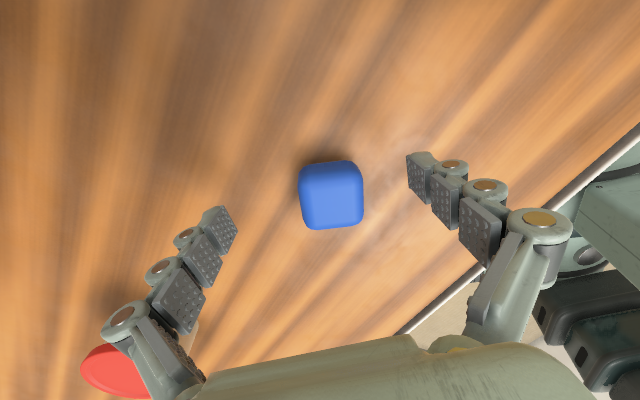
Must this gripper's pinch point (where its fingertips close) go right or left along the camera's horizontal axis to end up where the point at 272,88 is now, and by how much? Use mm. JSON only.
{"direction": "left", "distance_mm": 29}

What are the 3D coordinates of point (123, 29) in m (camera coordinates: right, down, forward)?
(-0.113, -0.098, 0.134)

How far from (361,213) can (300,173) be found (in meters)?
0.052

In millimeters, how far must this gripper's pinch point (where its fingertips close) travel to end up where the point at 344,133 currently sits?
53

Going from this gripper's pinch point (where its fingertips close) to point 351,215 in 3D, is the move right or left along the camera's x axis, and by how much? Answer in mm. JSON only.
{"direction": "right", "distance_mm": 24}

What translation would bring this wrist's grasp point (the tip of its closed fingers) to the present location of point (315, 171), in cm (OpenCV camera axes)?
(-0.1, -1.6, 0.7)

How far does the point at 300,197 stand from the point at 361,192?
1.64 inches

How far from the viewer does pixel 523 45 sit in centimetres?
14.8

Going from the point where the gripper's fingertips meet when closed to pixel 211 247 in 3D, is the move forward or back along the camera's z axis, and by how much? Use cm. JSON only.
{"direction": "back", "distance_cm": 2.4}

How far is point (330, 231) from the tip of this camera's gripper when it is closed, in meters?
0.070

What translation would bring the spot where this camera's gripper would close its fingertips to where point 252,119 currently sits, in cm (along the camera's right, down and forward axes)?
(-4.4, -5.3, 1.1)

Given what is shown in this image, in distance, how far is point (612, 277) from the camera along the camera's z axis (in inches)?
20.54

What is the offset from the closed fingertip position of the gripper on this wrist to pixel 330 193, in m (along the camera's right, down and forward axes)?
(0.009, -0.001, 0.004)

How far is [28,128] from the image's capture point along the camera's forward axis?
0.157 metres

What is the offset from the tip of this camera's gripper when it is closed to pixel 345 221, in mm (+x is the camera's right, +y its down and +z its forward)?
(21, 18, 16)

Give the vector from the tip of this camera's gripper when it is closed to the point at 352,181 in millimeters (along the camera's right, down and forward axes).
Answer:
(24, -9, 2)

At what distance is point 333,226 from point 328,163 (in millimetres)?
45

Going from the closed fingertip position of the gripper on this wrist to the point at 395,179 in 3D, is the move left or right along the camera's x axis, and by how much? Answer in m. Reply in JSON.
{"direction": "right", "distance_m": 0.064}

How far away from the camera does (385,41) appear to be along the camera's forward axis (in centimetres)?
14.3

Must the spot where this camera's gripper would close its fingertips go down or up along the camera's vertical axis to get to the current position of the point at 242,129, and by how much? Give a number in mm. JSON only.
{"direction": "up", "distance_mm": 47}
